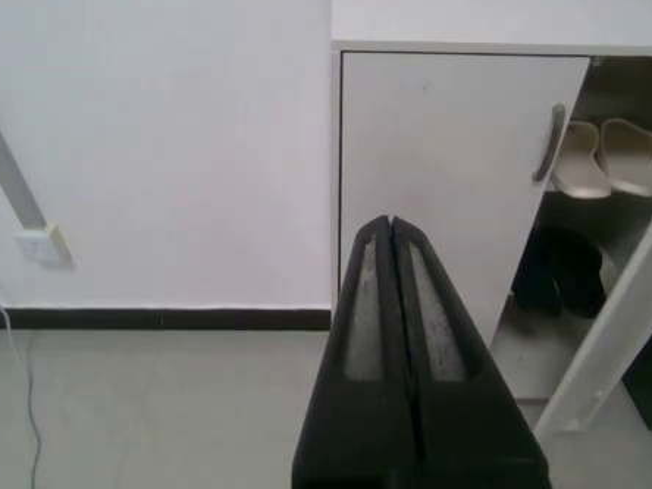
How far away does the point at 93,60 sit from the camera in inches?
27.30

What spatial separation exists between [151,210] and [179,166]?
11.3cm

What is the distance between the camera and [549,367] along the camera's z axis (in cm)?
84.5

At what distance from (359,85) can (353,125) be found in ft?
0.13

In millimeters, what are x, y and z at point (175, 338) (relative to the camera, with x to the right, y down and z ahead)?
(-323, 202, 1051)

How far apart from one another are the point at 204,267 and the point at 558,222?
0.66 m

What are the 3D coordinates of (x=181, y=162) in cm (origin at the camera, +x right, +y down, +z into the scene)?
(-23.3, -13.3, 79.7)

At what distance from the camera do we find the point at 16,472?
86.6 cm

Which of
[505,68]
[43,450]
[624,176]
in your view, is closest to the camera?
[505,68]

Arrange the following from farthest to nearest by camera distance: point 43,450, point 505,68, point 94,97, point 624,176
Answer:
point 43,450 → point 94,97 → point 624,176 → point 505,68

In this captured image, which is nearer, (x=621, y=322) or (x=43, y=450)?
(x=621, y=322)

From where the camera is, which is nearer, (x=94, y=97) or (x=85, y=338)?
(x=94, y=97)

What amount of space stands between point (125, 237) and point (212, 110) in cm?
31.8

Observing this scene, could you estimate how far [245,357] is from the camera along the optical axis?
39.90 inches

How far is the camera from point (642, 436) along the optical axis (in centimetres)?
88.1

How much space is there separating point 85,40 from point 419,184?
1.662 feet

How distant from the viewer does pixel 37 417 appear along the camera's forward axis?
936mm

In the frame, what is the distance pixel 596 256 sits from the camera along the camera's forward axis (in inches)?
28.81

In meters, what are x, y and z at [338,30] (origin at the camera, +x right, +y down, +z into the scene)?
(0.011, -0.183, 0.414)

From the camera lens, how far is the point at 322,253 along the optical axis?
908 mm

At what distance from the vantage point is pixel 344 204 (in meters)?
0.51

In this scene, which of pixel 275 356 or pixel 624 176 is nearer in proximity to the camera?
pixel 624 176

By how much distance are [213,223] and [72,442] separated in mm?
481
